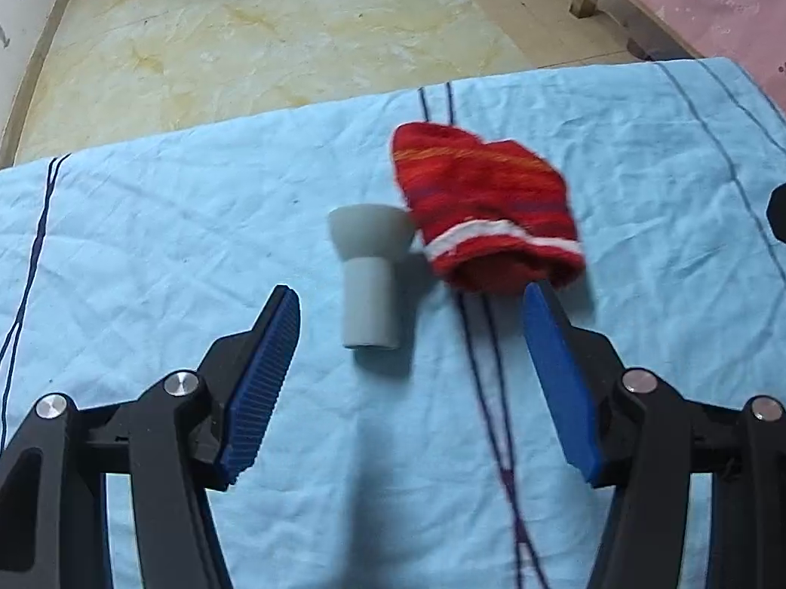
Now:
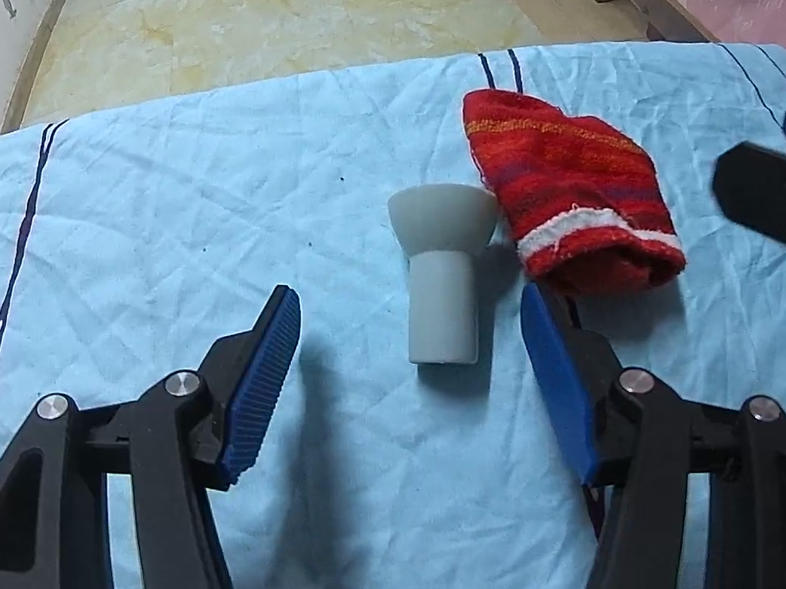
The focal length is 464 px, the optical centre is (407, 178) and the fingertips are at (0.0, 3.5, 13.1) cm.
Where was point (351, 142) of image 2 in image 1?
[304, 170]
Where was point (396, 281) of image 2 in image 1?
[337, 283]
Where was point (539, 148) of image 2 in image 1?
[451, 172]
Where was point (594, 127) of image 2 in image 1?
[509, 151]
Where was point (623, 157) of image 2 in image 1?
[532, 176]
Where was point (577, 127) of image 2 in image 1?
[491, 152]
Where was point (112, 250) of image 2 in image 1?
[112, 262]
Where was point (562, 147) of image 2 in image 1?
[474, 169]
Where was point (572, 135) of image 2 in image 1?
[486, 158]
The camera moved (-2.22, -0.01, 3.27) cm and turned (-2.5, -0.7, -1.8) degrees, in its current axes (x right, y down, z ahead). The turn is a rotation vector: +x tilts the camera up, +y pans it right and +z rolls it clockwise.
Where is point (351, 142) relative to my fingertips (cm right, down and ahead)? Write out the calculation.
In image 1: (304, 170)
Lens distortion: small
With the camera's turn undone = (304, 170) rotated by (2.5, 0.7, 1.8) degrees = (310, 147)
Disparity in x = 310 - 351 = -41 px
Pixels from centre = 310 - 407 = -97 px
Depth = (focal length · move right - pixels from centre · move ahead) / disparity = (464 · (-2.22) - (-97) · 3.27) / (-41) = (-1030.08 - (-317.19)) / (-41) = -712.89 / (-41) = 17.4 cm
Right of the camera = (x - centre x) · depth / focal length = (351 - 407) · 17.4 / 464 = -2.1 cm
Down from the camera = (y - centre y) · depth / focal length = (142 - 178) · 17.4 / 464 = -1.3 cm
Offset = (right, down, depth) - fingertips = (-2.1, -1.3, 17.4) - (0.0, 3.5, 13.1) = (-2.1, -4.8, 4.3) cm
Between the fingers? no
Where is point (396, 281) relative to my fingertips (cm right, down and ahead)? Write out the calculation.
In image 1: (337, 283)
Lens distortion: small
With the camera's turn undone = (337, 283) rotated by (2.5, 0.7, 1.8) degrees = (340, 260)
Disparity in x = 340 - 396 = -56 px
Pixels from centre = 340 - 407 = -67 px
Depth = (focal length · move right - pixels from centre · move ahead) / disparity = (464 · (-2.22) - (-67) · 3.27) / (-56) = (-1030.08 - (-219.09)) / (-56) = -810.99 / (-56) = 14.5 cm
Right of the camera = (x - centre x) · depth / focal length = (396 - 407) · 14.5 / 464 = -0.3 cm
Down from the camera = (y - centre y) · depth / focal length = (281 - 178) · 14.5 / 464 = 3.2 cm
Offset = (right, down, depth) - fingertips = (-0.3, 3.2, 14.5) - (0.0, 3.5, 13.1) = (-0.3, -0.3, 1.4) cm
Between the fingers? maybe
